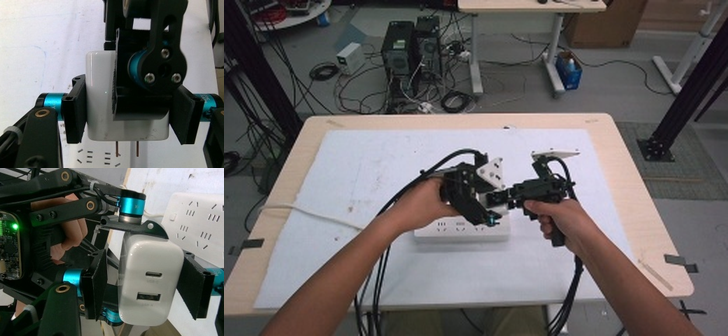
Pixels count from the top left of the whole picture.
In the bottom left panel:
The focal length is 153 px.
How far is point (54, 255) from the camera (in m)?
0.156
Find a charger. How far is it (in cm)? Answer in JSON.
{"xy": [149, 280], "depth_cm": 6.2}
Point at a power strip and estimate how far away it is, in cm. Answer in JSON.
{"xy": [220, 220], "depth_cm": 19.1}
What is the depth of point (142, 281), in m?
0.062
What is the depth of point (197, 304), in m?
0.082
